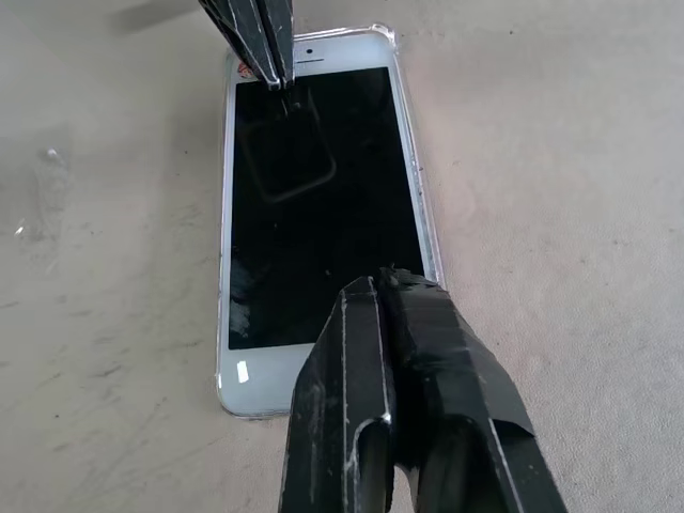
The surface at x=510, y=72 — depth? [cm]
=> 15 cm
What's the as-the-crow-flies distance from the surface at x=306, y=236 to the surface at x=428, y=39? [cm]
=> 9 cm
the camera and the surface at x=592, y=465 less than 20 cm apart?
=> yes
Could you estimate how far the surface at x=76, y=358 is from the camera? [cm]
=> 12 cm
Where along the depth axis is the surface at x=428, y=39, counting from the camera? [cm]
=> 15 cm
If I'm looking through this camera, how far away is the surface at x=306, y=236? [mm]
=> 121 mm
